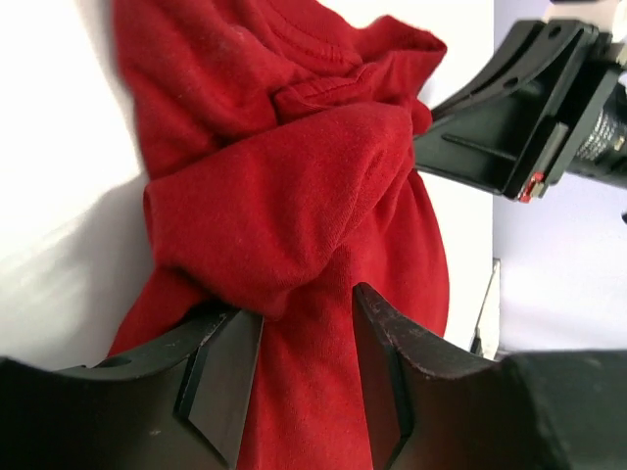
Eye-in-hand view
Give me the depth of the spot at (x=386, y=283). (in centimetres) 21.7
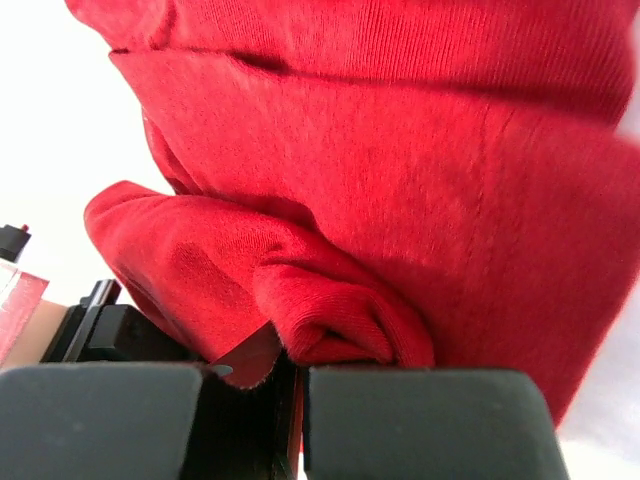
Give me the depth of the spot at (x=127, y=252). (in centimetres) 17.5
